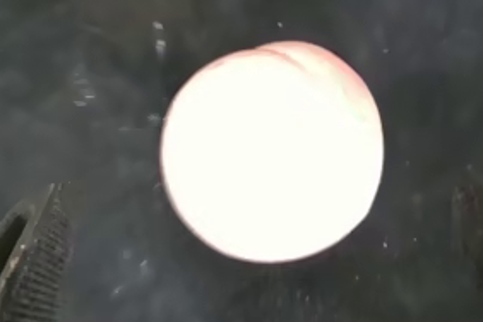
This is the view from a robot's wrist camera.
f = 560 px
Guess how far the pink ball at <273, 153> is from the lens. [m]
0.161 meters
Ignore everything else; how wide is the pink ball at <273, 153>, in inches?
2.6 inches
